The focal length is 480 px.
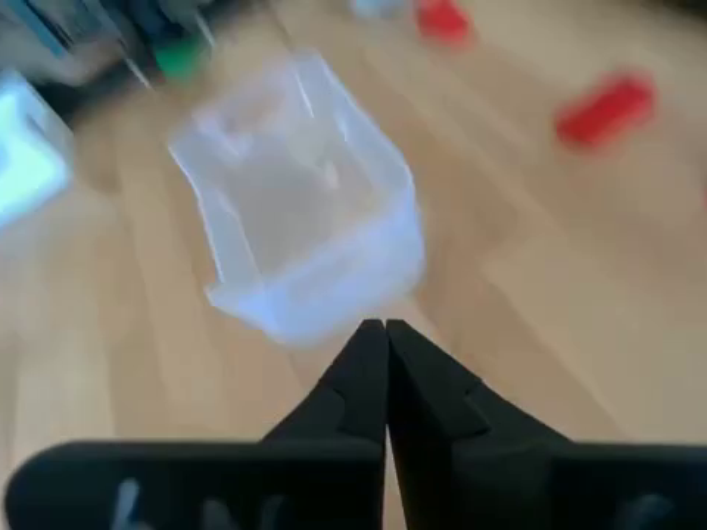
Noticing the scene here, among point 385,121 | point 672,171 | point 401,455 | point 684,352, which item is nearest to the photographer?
point 401,455

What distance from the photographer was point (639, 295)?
26.9cm

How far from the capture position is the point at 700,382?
0.240 m

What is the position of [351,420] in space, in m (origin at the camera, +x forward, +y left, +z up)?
(0.063, 0.000, -0.020)

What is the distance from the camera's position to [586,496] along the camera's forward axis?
0.120 ft

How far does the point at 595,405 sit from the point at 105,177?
499 millimetres

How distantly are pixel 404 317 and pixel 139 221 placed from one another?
286 millimetres

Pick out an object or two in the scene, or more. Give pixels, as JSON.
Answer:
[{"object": "clear tray", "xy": [305, 208]}]

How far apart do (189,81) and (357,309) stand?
1.257 ft

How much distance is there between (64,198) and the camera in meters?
0.511

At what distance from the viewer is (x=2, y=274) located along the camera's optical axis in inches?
18.84

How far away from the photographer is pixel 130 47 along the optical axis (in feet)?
2.024

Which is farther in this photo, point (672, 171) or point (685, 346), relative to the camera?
point (672, 171)

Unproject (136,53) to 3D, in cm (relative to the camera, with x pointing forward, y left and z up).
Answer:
(61.9, 29.1, 28.3)

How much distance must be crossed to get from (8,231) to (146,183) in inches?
7.43

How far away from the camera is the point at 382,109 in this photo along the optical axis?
0.415 m

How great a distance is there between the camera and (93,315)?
1.325 ft

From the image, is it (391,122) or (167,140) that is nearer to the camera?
(391,122)
